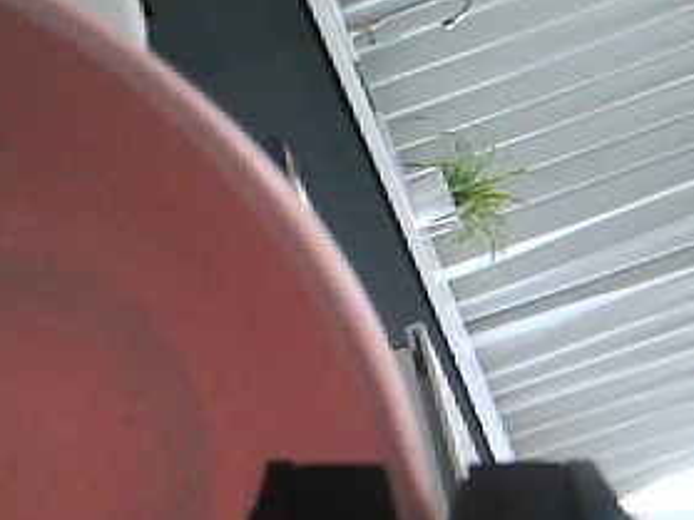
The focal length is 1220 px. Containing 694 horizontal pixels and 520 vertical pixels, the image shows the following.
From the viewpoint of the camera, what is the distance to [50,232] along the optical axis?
15.5 cm

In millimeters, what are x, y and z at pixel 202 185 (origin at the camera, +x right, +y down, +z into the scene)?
(-16, -8, 135)

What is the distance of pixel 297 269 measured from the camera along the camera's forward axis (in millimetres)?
127

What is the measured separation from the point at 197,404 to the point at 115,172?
0.112 ft

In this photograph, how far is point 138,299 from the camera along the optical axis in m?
0.157

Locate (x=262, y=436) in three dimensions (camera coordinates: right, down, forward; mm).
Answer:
(-10, 22, 152)

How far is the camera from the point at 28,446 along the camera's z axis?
0.169 m

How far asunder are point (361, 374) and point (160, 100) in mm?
33

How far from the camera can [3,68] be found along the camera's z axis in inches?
5.30

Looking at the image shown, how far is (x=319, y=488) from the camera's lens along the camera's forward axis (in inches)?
4.34

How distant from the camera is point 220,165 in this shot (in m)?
0.121

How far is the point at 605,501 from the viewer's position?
0.106m

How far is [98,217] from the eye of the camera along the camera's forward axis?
0.493ft

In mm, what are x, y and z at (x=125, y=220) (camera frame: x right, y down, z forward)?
(-26, -5, 148)
